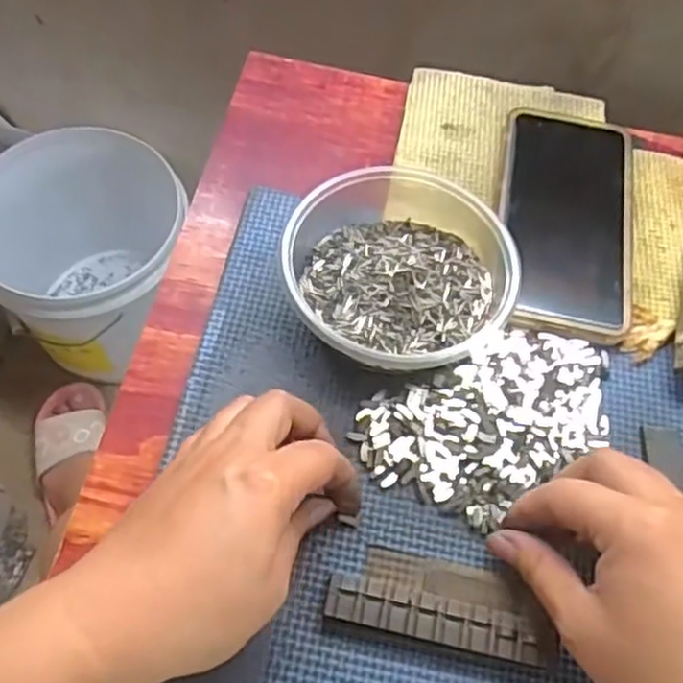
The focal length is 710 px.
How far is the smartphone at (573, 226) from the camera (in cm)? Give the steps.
Edges: (566, 116), (563, 331)
True span parallel to the image plane ≈ 12.4 cm
Span in pixels = √((566 - 563)² + (331 - 116)²) = 215 px
Depth = focal length × true span / span in pixels = 710 × 12.4 / 215 = 40.9 cm
